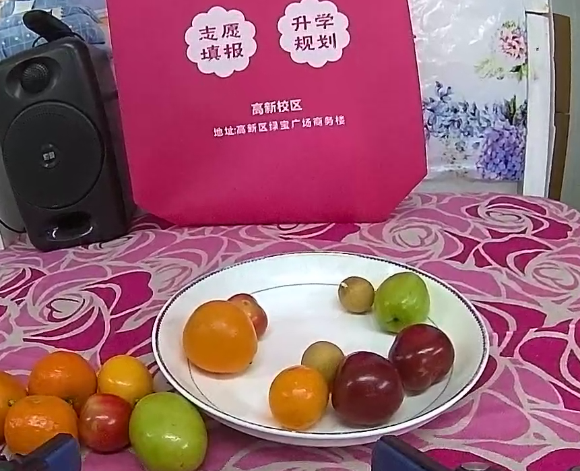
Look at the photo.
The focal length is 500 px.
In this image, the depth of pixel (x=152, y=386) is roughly 0.269 metres.
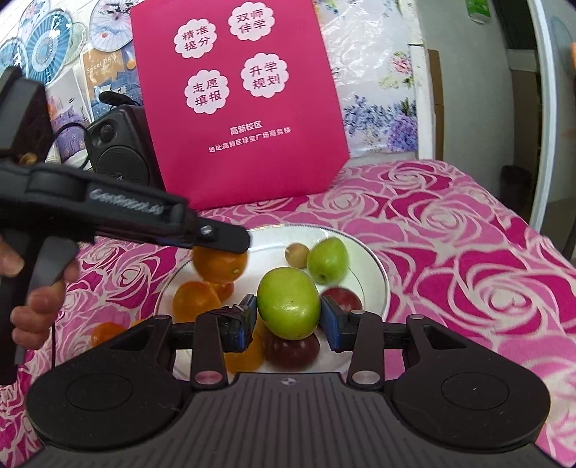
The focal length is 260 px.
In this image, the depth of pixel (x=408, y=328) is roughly 0.082 metres.
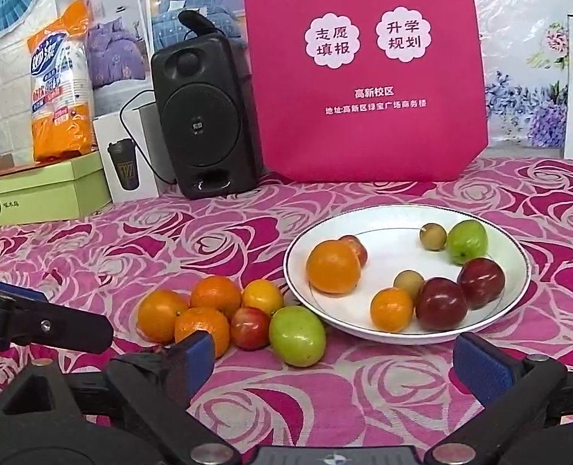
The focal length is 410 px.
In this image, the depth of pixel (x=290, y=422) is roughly 0.214 metres.
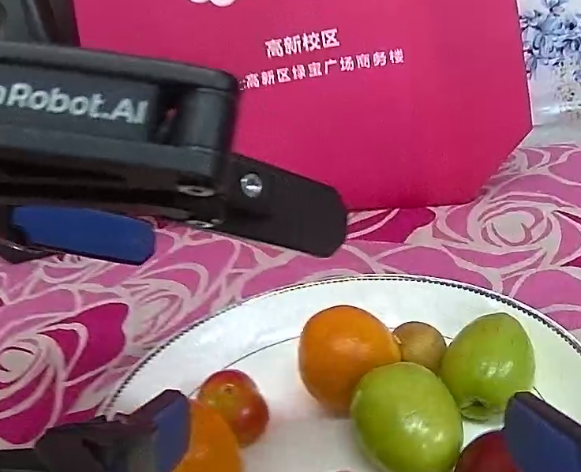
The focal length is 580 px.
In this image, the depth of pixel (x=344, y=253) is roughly 0.354 metres.
